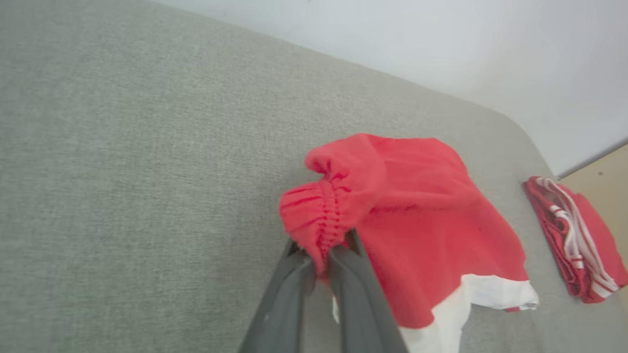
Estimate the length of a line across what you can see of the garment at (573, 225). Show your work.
True size: about 14.9 cm
Edges: (555, 183), (605, 298)
Size in pixels = sqrt((605 - 555)^2 + (298 - 183)^2) = 125 px
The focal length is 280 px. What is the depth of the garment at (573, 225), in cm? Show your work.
Depth = focal length * true size / size in pixels = 280 * 14.9 / 125 = 33.4 cm
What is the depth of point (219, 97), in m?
0.232
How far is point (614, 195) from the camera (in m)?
0.986
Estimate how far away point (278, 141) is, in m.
0.234
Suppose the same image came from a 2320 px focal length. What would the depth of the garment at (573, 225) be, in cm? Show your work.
Depth = focal length * true size / size in pixels = 2320 * 14.9 / 125 = 276.5 cm
